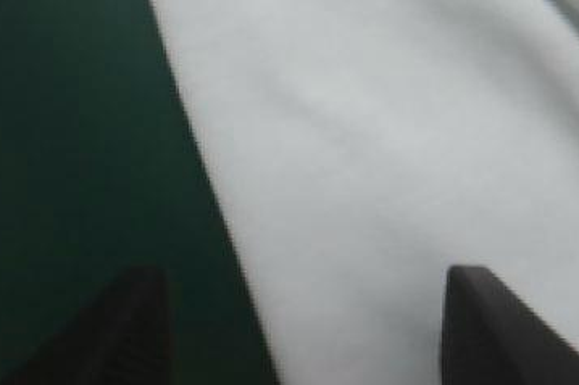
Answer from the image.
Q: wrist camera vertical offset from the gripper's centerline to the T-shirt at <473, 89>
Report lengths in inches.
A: up: 1.1 inches
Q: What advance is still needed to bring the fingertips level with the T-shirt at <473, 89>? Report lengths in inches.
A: 1.1 inches
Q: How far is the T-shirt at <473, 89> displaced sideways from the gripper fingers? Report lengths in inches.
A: right: 1.1 inches
